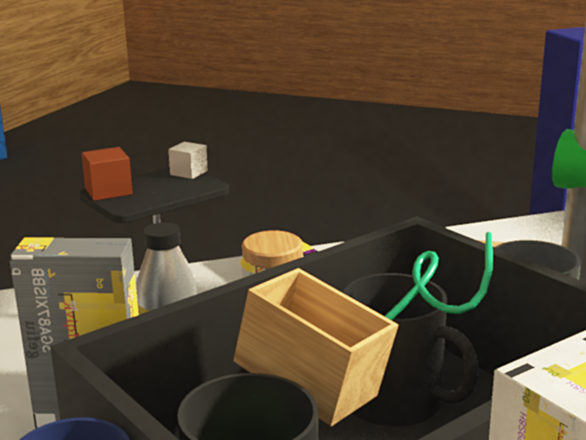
[INFO] distant one of the mug @ (412, 353), the spot at (235, 267): The spot at (235, 267).
[INFO] the block @ (187, 160)-the bin @ (311, 348) closer to camera: The bin.
[INFO] depth of the spot at (158, 408): 71 cm.
[INFO] depth of the spot at (240, 361): 67 cm.
[INFO] the spot at (470, 229) vs the spot at (146, 280) closest: The spot at (146, 280).
